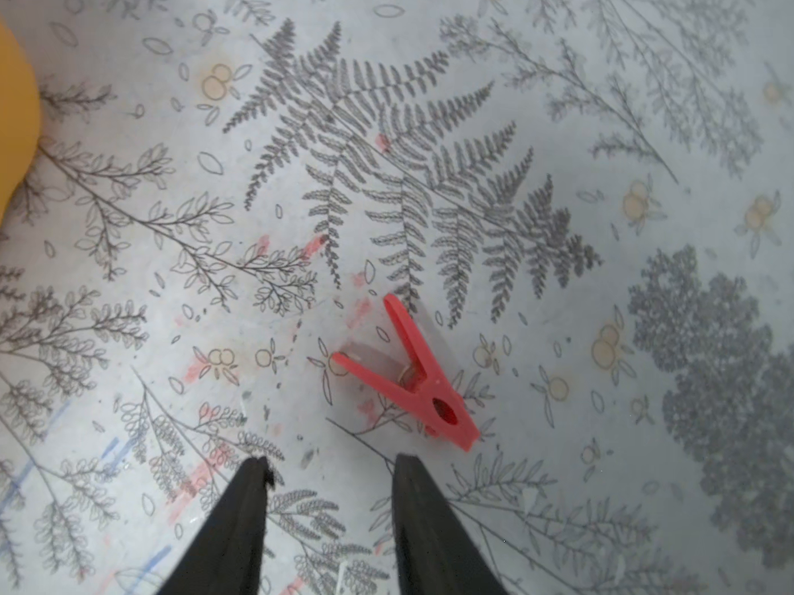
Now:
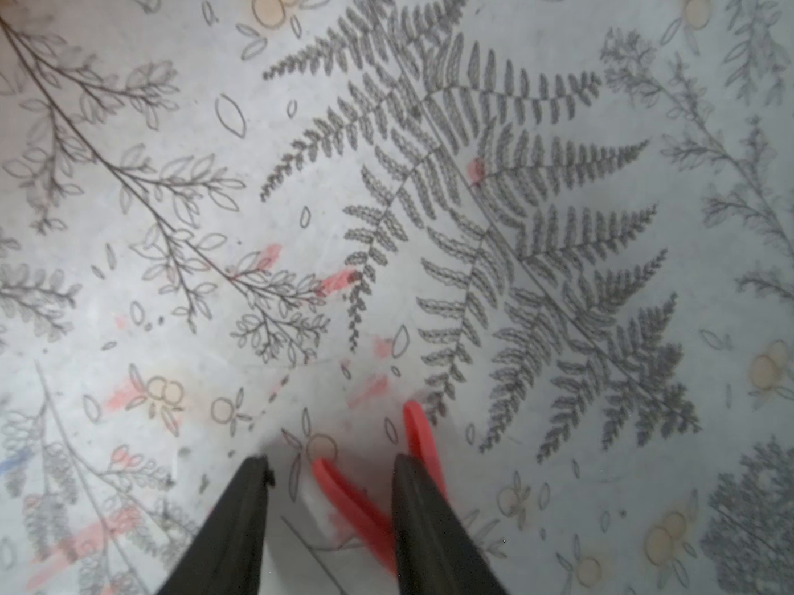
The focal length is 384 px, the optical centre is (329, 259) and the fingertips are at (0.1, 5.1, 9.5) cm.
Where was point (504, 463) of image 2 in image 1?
[470, 331]
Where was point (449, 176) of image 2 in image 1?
[366, 151]
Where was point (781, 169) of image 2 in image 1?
[593, 67]
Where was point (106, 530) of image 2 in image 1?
[209, 466]
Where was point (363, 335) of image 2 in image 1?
[342, 275]
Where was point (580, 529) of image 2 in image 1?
[542, 361]
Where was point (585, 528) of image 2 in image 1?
[545, 359]
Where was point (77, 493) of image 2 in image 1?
[183, 446]
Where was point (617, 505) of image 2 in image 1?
[562, 335]
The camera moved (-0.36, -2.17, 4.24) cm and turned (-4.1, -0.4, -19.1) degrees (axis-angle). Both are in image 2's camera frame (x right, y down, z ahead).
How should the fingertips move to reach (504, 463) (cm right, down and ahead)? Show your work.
In image 1: (470, 331)
Lens distortion: small
Corrected for the turn = (470, 331) rotated by (4.1, 0.4, 19.1) degrees = (444, 345)
Parallax in y = 345 - 463 = -118 px
Pixels from centre = 345 - 259 = 86 px
Depth = (focal length * move down - pixels from centre * move ahead) / parallax = (384 * (-2.17) - 86 * 4.24) / (-118) = (-833.28 - 364.64) / (-118) = -1197.92 / (-118) = 10.2 cm
Right of the camera: about 4.7 cm
Down from the camera: about 5.1 cm
From the fingertips = (right, down, depth) - fingertips = (4.7, 5.1, 10.2) - (0.1, 5.1, 9.5) = (4.6, 0.0, 0.7) cm
Between the fingers? maybe
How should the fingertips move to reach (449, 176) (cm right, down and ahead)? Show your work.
In image 1: (366, 151)
Lens distortion: small, but non-square pixels can throw off triangulation
Depth: about 10.4 cm
Right of the camera: about 3.3 cm
Down from the camera: about -2.1 cm
From the fingertips = (right, down, depth) - fingertips = (3.3, -2.1, 10.4) - (0.1, 5.1, 9.5) = (3.2, -7.2, 0.9) cm
Between the fingers? no
